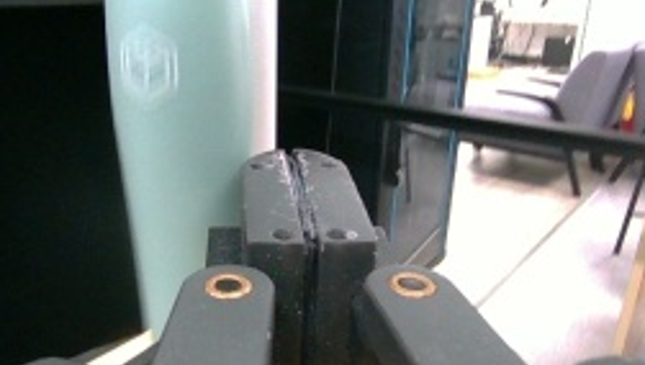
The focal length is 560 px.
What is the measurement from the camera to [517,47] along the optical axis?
4635 mm

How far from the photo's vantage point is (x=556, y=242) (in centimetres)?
249.3

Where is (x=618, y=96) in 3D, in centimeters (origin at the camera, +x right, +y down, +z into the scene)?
(151.9, -44.8, 309.2)

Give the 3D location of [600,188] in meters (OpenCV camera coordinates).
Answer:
(1.458, 0.034, 3.153)

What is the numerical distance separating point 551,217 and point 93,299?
2.170m

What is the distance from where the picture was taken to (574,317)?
6.409ft

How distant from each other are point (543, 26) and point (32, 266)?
4281 millimetres

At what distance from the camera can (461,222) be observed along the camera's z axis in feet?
8.790

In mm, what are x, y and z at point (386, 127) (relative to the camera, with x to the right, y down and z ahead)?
(165, -147, 1520)

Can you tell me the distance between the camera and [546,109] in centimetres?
301.5

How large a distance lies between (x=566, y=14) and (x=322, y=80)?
3.640 metres

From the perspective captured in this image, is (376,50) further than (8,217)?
Yes

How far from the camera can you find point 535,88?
3.231m

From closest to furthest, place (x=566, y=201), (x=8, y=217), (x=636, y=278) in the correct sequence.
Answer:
(x=8, y=217) → (x=636, y=278) → (x=566, y=201)

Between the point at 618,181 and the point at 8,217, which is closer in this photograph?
the point at 8,217

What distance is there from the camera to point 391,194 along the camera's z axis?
164.4 cm

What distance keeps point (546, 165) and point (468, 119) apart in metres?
2.632

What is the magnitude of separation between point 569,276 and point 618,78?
135.2 cm

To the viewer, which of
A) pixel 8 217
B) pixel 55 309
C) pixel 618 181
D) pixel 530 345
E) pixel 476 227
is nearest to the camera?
pixel 8 217

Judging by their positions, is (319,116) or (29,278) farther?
(319,116)

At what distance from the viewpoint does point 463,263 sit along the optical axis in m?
2.291

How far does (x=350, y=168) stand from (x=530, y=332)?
0.835 m

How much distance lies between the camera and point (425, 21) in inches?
64.51
